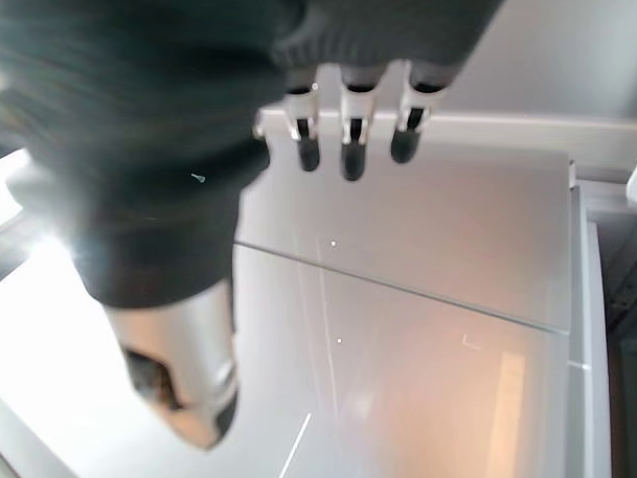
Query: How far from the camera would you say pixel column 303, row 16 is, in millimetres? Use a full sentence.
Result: The range from the camera to pixel column 303, row 16 is 73 mm.
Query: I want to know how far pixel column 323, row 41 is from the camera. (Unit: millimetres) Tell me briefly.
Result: Pixel column 323, row 41 sits 81 mm from the camera.
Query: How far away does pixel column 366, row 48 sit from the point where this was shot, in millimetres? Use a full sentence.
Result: The distance from the camera to pixel column 366, row 48 is 85 mm.
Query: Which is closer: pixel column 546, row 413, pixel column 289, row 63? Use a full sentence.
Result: Of pixel column 546, row 413 and pixel column 289, row 63, the camera is closer to pixel column 289, row 63.
